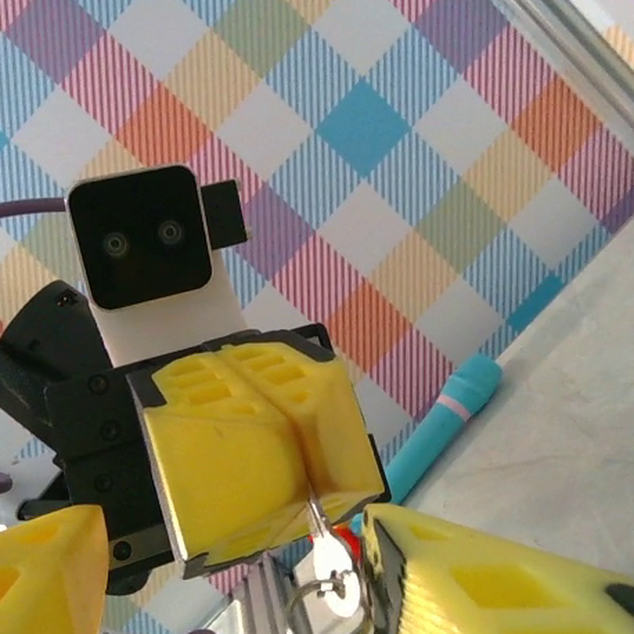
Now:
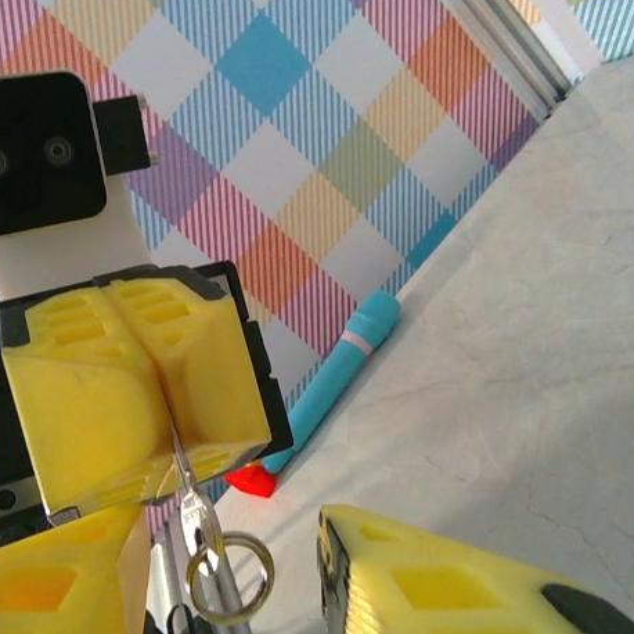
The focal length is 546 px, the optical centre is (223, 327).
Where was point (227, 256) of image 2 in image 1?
[320, 314]
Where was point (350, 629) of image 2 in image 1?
on the gripper
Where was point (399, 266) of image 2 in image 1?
[499, 329]
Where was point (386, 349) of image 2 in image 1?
[487, 416]
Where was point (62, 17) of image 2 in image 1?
[175, 88]
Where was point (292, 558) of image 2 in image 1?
hidden
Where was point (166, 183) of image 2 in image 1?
[263, 240]
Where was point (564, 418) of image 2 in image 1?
out of view
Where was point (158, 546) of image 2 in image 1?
[236, 601]
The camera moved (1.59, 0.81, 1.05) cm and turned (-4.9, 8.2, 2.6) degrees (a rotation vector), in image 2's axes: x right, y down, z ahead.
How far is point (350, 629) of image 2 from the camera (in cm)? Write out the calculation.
Match in image 1: it moves with the camera, so can't triangulate
Depth by eye ≈ 7.1 cm
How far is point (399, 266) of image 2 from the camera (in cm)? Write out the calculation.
Match in image 1: (499, 329)
Lens distortion: small
Corrected for the turn = (499, 329) rotated by (4.9, -8.2, -2.6) degrees = (407, 273)
Parallax in x = 407 − 399 = 8 px, too small to triangulate
Depth by eye ≈ 73.8 cm
